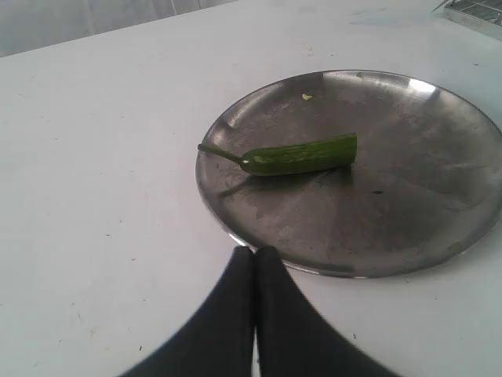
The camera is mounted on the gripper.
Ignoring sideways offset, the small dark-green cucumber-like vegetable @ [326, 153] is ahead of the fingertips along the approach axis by 8.1 in.
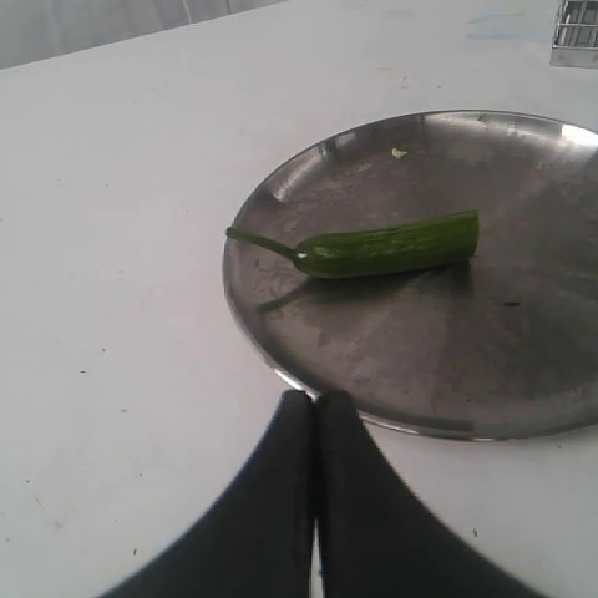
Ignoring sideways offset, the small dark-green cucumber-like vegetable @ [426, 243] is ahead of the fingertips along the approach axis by 8.1 in.
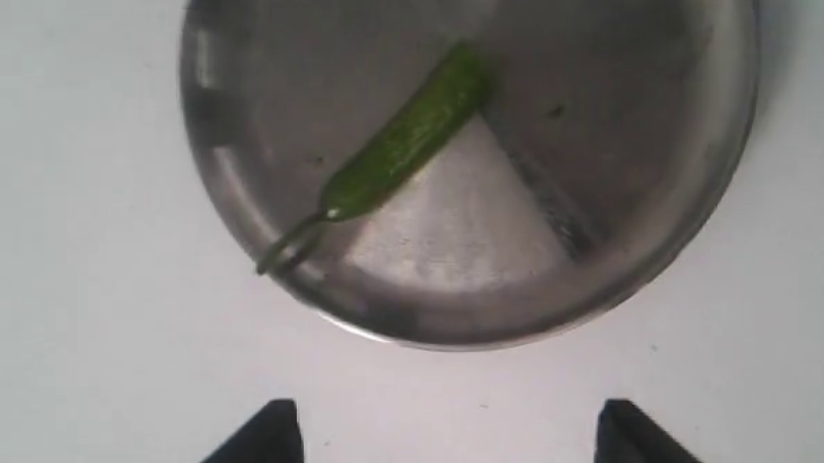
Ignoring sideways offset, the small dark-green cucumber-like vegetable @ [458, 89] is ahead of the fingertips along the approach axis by 8.2 in.
